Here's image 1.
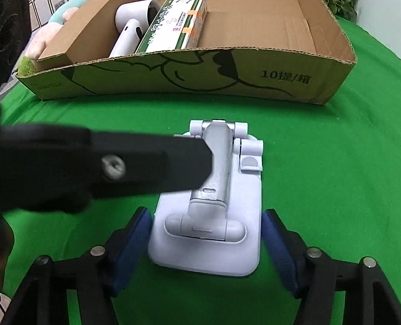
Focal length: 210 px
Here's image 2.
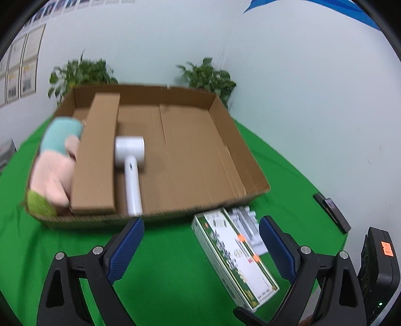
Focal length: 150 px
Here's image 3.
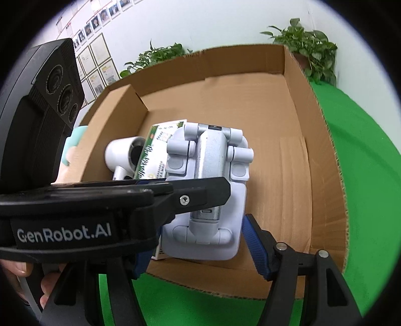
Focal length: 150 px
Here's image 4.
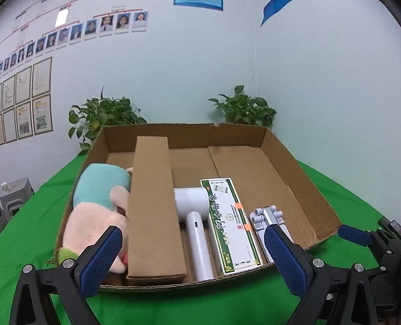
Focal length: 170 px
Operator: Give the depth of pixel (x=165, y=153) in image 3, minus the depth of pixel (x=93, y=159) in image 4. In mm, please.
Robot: -109 millimetres.
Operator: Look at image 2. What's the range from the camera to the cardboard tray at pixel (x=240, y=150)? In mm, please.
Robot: About 405 millimetres.
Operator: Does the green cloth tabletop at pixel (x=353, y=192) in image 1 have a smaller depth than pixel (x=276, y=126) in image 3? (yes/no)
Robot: Yes.
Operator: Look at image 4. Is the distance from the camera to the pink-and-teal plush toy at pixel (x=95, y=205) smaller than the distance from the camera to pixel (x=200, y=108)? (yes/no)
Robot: Yes.
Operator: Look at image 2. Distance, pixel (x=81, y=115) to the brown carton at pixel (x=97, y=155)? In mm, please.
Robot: About 231 millimetres.
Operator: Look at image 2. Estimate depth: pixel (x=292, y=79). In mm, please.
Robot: About 591 millimetres.
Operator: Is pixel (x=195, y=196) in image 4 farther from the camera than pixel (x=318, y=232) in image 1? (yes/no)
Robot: Yes.
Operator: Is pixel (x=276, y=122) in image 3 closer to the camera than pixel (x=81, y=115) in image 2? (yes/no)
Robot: Yes.
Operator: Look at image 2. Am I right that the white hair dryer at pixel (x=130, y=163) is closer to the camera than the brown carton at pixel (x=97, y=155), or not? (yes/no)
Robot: No.
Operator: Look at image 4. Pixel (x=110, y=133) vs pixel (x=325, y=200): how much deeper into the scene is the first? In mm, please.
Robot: About 100 millimetres.
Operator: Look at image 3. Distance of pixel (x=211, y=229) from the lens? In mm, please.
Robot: About 115 millimetres.
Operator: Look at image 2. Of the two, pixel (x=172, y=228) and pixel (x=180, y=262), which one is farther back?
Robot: Pixel (x=172, y=228).
